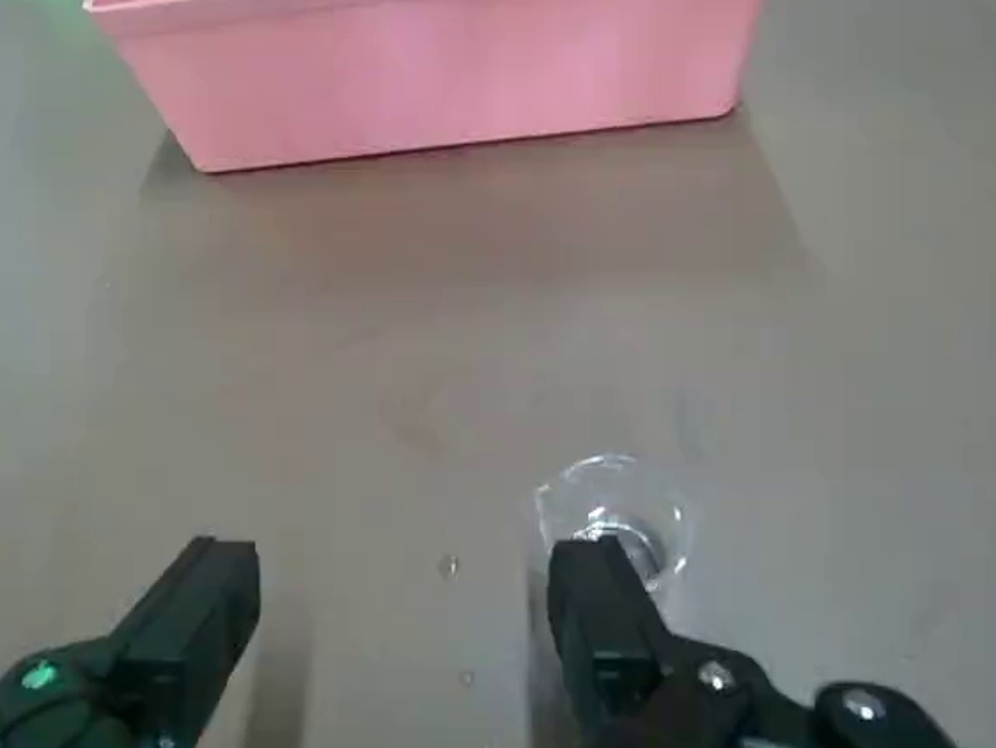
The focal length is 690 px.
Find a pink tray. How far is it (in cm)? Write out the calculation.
Position in the image: (291, 34)
Endpoints: (112, 38), (750, 38)
Size in the image = 750 - 112 = 638 px
Real size ~ 30.0 cm
Distance from the camera = focal length * real size / size in the image = 690 * 30.0 / 638 = 32.4 cm
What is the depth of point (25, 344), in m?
0.326
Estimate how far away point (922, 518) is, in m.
0.211
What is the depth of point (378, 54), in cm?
32.7
